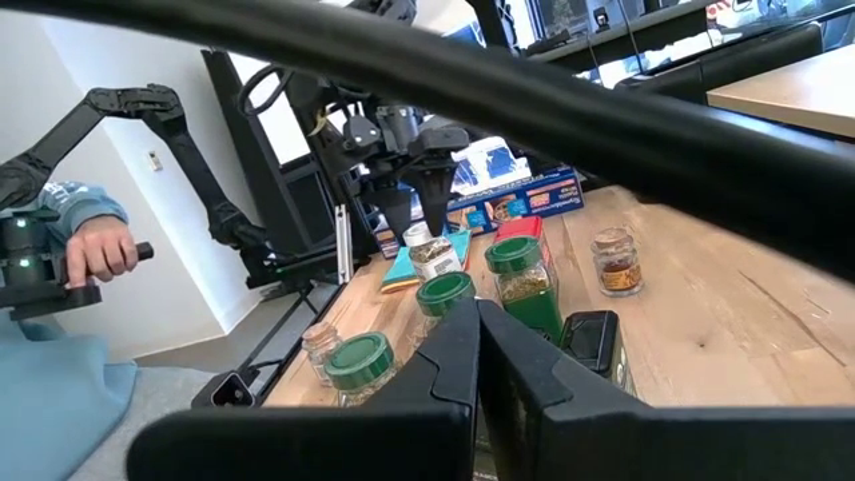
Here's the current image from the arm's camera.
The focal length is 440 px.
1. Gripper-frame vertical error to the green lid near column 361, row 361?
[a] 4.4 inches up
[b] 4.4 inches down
[b]
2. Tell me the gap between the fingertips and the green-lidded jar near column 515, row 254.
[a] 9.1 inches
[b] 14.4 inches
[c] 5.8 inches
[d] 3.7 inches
[a]
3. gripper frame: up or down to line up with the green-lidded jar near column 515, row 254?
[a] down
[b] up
[a]
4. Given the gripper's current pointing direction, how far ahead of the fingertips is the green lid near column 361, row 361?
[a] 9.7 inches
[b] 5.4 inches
[b]
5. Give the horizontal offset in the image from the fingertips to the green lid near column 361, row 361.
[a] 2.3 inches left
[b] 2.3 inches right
[a]
